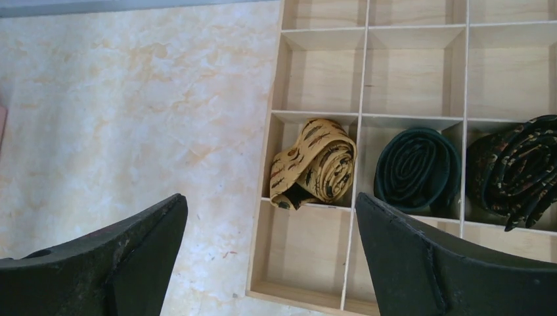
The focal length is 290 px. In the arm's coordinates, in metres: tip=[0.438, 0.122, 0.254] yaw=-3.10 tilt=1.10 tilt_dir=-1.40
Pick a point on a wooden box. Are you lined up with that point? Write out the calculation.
Wooden box: at (393, 65)
Going straight down, the gripper lands at: (317, 213)
Offset right in the picture: about 0.107 m
Offset up in the picture: about 0.191 m
Picture right, in the arm's axes = (cos(yaw), sin(yaw)) = (cos(-3.10), sin(-3.10)) = (-0.999, -0.042)
Picture up, in the arm's axes = (-sin(yaw), cos(yaw)) = (0.042, -0.999)
Move = offset right * picture right + offset up * picture up = 0.107 * (-0.999, -0.042) + 0.191 * (0.042, -0.999) = (-0.099, -0.195) m
New position = tip + move = (0.438, 0.122) + (-0.099, -0.195) = (0.339, -0.073) m
Length of the move = sqrt((-0.099)^2 + (-0.195)^2) = 0.219 m
Lined up (within 0.02 m)? 0.219 >= 0.02, so no
